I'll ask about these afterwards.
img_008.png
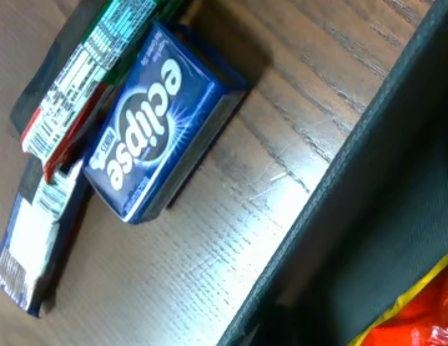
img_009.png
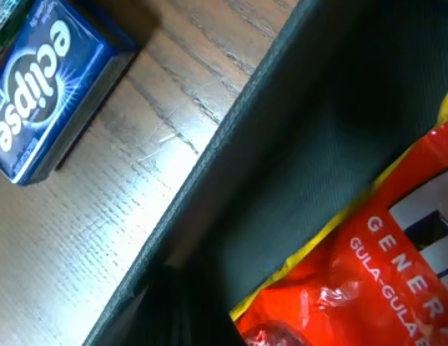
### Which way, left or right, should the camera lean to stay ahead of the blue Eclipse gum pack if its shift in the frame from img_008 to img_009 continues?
left

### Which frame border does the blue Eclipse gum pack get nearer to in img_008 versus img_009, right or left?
right

